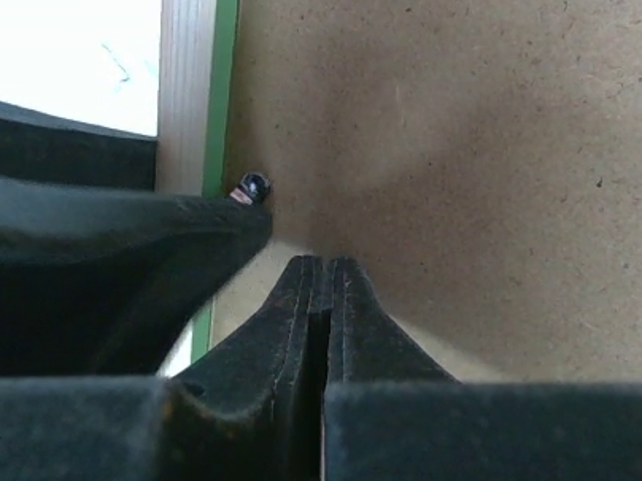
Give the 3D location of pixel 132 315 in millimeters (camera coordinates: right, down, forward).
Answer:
(-35, 14, 120)

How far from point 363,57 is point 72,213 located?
64 mm

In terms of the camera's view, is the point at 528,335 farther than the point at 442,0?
Yes

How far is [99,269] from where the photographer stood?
106 millimetres

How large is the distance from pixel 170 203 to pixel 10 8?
114 millimetres

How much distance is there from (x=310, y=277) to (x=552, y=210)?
4.9 cm

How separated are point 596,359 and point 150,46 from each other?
0.136 metres

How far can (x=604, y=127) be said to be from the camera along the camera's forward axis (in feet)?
0.353

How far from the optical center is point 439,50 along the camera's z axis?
11.6 centimetres

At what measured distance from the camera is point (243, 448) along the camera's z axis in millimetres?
48

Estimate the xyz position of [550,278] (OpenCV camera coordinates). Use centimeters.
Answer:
(4.7, 0.8, 12.7)

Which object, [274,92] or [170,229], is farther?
[274,92]

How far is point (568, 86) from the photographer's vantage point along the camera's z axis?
4.23 inches

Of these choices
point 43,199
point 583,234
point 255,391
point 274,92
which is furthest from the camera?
point 274,92

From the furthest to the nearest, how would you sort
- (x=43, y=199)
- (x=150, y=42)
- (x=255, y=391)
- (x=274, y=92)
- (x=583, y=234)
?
(x=150, y=42)
(x=274, y=92)
(x=583, y=234)
(x=43, y=199)
(x=255, y=391)

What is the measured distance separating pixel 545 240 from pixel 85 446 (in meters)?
0.107

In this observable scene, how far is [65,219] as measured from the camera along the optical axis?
0.095m

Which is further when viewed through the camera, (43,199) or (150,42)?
(150,42)

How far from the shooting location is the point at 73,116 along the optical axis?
197 millimetres

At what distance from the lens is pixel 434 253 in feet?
0.454

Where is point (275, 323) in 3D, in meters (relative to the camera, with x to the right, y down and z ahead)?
(-0.007, 0.013, 0.102)

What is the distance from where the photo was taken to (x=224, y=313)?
18.4cm

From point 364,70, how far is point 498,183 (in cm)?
3.6
